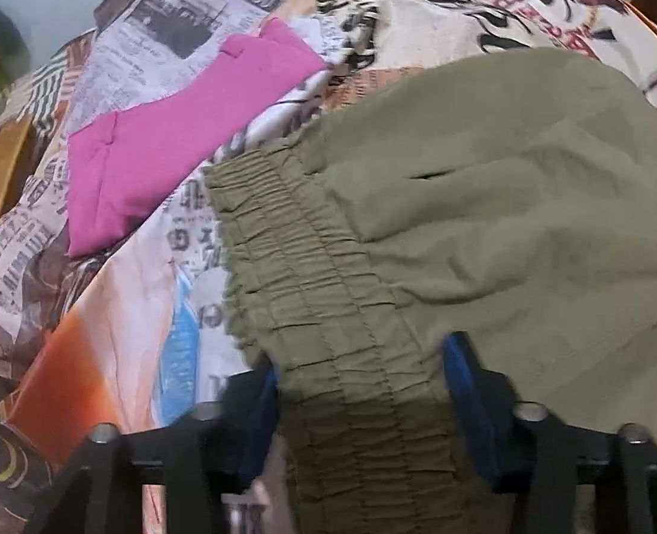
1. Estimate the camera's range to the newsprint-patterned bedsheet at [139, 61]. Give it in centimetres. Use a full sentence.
In camera coordinates, the newsprint-patterned bedsheet at [139, 61] has a depth of 35.2 centimetres.
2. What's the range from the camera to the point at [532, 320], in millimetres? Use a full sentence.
In this image, the depth of the point at [532, 320] is roughly 122 millimetres.
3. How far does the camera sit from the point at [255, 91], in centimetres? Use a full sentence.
The camera sees the point at [255, 91] at a depth of 24.5 centimetres.
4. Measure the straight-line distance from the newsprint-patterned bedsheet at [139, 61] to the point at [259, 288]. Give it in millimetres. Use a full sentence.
The segment joining the newsprint-patterned bedsheet at [139, 61] and the point at [259, 288] has a length of 388 millimetres.
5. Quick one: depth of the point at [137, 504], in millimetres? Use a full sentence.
The point at [137, 504] is at a depth of 63 millimetres.
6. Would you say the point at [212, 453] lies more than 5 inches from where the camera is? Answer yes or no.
No
